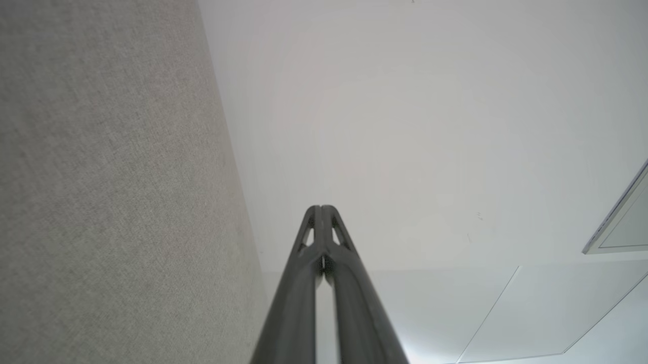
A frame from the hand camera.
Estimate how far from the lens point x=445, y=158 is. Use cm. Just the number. 56.1
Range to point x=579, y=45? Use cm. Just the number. 43.9
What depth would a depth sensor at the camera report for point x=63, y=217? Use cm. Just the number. 12.9
